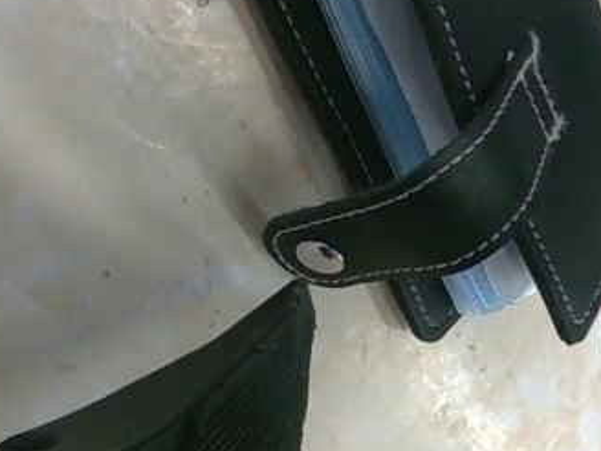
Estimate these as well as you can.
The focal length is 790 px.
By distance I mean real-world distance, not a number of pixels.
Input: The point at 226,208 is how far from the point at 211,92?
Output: 22 millimetres
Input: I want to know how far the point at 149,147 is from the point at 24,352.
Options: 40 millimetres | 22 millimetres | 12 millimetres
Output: 40 millimetres
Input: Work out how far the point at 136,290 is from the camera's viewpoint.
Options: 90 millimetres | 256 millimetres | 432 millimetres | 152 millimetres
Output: 152 millimetres
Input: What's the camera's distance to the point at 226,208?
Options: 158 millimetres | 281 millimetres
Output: 158 millimetres
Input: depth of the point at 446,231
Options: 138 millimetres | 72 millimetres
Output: 138 millimetres
